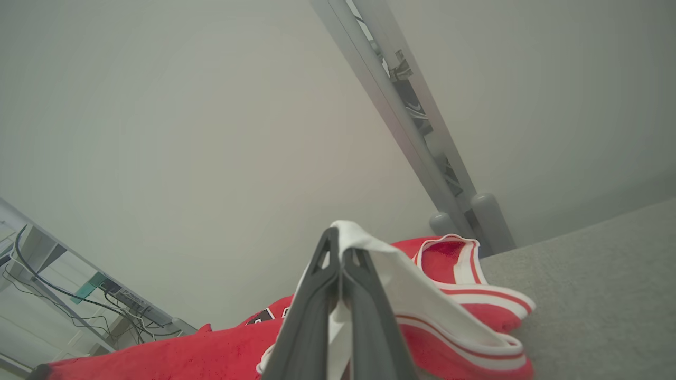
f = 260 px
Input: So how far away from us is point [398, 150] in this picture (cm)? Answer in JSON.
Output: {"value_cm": 40.0}
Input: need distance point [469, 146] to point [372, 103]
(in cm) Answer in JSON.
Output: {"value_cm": 15.6}
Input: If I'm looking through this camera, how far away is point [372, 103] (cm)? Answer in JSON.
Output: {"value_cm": 36.7}
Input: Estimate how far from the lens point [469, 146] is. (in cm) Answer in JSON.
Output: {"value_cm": 38.1}
